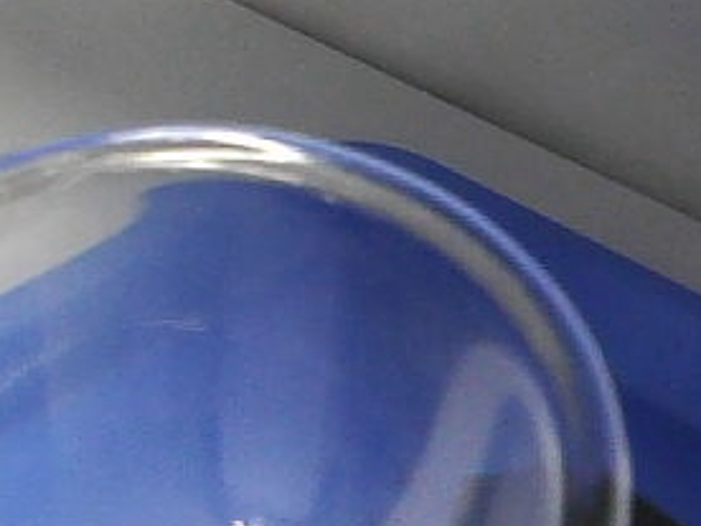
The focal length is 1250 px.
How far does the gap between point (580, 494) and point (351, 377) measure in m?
0.029

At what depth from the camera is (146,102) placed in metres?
0.530

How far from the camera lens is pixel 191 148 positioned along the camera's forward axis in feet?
0.374

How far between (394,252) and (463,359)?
0.011 metres

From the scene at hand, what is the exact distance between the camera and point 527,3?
1.770 ft

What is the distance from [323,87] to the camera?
56.5cm

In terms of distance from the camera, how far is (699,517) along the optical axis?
0.375 meters

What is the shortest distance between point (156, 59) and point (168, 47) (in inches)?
0.57

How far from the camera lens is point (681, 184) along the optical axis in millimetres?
530

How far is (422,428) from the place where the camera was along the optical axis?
0.113m

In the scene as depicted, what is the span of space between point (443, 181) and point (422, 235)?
342mm

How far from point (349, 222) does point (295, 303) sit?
11mm

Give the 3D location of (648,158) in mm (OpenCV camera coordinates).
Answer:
(120, -43, 534)

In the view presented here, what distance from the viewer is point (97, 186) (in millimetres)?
112

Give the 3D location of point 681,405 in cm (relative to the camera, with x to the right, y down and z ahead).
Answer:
(10.1, 4.4, 41.0)

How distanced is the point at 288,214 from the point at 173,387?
0.027 m

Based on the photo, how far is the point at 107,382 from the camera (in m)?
0.128

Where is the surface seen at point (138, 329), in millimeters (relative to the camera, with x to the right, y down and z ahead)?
(-21, 7, 126)
